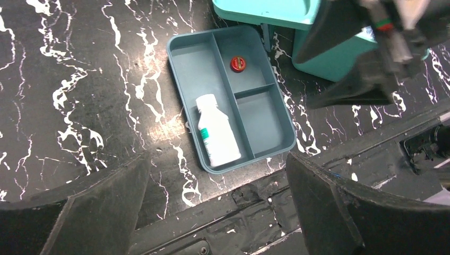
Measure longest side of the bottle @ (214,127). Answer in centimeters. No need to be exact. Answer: 10 centimetres
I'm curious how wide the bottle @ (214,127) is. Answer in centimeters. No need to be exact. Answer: 4 centimetres
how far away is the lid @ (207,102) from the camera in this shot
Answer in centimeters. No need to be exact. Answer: 33 centimetres
